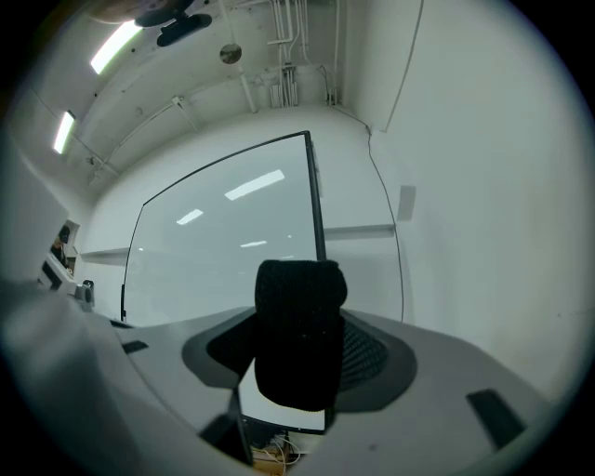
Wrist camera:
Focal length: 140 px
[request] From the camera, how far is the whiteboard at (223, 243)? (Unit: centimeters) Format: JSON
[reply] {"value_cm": 37.4}
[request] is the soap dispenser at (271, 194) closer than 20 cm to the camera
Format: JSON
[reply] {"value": null}
